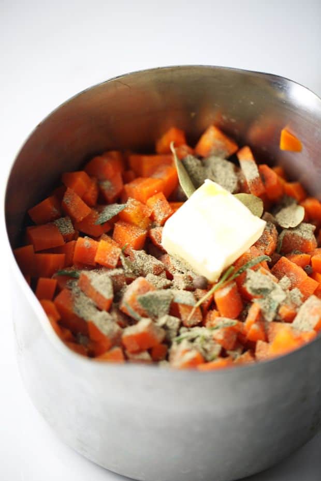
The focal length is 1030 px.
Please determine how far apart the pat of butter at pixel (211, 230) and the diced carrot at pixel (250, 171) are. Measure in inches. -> About 2.1 in
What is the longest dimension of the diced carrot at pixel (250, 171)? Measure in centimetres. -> About 2.2 cm
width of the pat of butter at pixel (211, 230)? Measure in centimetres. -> About 3.1 cm
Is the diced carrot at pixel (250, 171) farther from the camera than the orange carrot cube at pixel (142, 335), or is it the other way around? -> The diced carrot
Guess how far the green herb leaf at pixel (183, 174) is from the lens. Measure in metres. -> About 0.440 m
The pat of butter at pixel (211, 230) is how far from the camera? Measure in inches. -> About 15.8 in
